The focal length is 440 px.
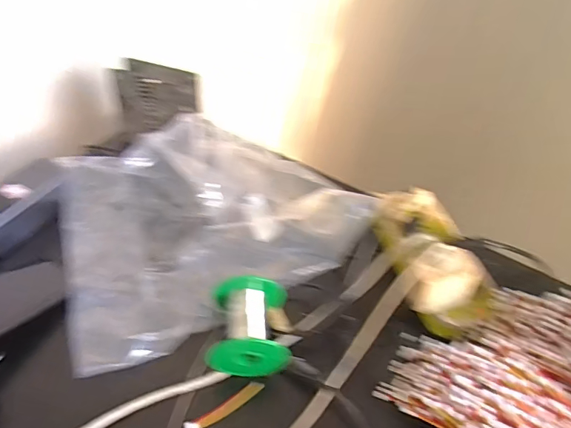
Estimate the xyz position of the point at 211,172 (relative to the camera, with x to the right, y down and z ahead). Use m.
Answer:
(-0.095, -0.052, 0.553)

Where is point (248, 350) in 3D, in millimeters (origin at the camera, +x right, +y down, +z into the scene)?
(-35, 126, 400)

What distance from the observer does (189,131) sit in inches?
22.61

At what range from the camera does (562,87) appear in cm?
82.1

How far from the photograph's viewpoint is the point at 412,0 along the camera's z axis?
94.8 centimetres

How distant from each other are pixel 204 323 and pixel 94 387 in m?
0.135

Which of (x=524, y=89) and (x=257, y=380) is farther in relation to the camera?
(x=524, y=89)

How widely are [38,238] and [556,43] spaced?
0.902 meters

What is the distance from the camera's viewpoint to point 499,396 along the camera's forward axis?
377mm

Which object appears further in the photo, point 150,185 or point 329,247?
point 150,185

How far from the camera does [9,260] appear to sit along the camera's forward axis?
0.486 meters

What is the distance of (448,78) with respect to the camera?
963mm

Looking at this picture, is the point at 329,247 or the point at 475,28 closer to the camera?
the point at 329,247

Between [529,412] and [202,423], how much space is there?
279 mm

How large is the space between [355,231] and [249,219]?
0.136m

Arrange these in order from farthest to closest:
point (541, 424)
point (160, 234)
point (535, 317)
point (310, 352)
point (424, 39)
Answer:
point (424, 39) > point (160, 234) > point (310, 352) > point (535, 317) > point (541, 424)

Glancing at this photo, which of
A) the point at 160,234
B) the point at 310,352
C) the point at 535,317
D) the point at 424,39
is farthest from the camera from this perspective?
the point at 424,39

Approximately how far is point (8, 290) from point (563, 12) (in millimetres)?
968

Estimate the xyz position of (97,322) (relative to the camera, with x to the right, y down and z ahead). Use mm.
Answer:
(-186, 107, 420)

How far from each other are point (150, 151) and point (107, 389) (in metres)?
0.284

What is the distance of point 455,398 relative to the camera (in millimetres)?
366

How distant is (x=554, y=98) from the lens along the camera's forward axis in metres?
0.833

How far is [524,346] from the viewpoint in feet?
1.386
